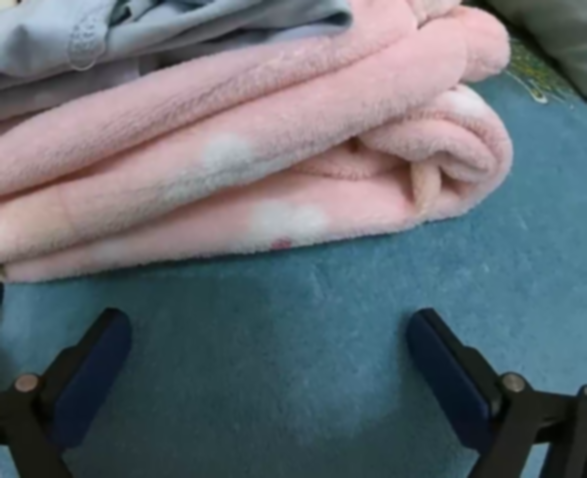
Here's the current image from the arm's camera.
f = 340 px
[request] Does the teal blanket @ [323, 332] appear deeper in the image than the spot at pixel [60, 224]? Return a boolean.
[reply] True
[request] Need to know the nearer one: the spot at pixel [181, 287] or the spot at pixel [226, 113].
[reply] The spot at pixel [226, 113].
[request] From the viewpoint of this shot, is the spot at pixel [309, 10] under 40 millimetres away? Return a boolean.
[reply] False
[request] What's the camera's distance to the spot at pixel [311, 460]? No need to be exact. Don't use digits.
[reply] Seventy-eight millimetres.
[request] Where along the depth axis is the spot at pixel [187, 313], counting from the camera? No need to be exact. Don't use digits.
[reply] Ninety-nine millimetres.
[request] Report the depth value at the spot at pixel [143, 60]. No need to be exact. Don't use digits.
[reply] Sixty-seven millimetres.
